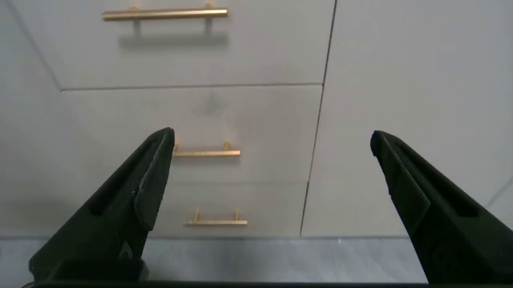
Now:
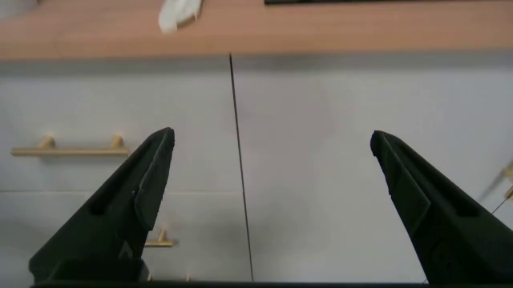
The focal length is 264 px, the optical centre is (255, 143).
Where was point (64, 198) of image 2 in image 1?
[128, 103]
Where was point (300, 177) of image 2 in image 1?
[378, 72]
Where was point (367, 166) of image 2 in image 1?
[448, 57]
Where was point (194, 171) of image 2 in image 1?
[273, 62]
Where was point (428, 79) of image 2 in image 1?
out of view
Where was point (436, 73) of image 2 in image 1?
out of view
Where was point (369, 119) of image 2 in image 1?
out of view
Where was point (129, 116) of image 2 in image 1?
out of view
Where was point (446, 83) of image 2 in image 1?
out of view
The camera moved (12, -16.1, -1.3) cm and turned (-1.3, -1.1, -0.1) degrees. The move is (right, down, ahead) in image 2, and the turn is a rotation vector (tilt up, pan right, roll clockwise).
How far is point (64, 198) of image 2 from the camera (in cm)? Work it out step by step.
Same point in image 1: (128, 103)
Lens distortion: small
Without the rotation = (128, 103) rotated by (1.3, 1.1, 0.1) degrees = (134, 97)
Shift in y = 97 - 198 = -101 px
Pixels from centre = 97 - 143 = -46 px
Depth = (focal length * move down - pixels from centre * move ahead) / shift = (264 * (-16.1) - (-46) * (-1.3)) / (-101) = (-4250.4 - 59.8) / (-101) = -4310.2 / (-101) = 42.7 cm
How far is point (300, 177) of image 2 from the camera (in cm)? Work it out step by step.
Same point in image 1: (378, 72)
Lens distortion: small
Without the rotation = (378, 72) rotated by (1.3, 1.1, 0.1) degrees = (385, 65)
Shift in y = 65 - 177 = -112 px
Pixels from centre = 65 - 143 = -78 px
Depth = (focal length * move down - pixels from centre * move ahead) / shift = (264 * (-16.1) - (-78) * (-1.3)) / (-112) = (-4250.4 - 101.4) / (-112) = -4351.8 / (-112) = 38.9 cm
